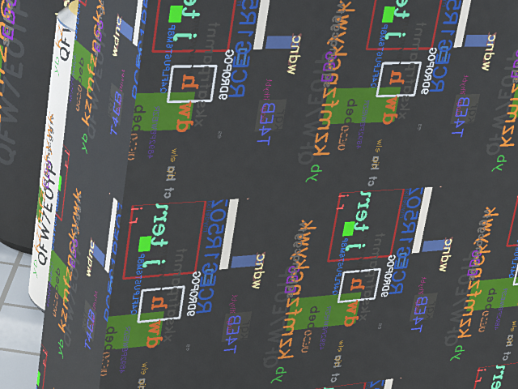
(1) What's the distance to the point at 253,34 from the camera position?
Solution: 51.2 centimeters
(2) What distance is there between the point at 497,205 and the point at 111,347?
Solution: 15.7 centimeters
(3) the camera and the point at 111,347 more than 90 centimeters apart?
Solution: no
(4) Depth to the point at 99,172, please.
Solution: 53.1 centimeters
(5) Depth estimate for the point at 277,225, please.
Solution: 54.8 centimeters
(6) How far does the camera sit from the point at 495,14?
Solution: 55.5 centimeters
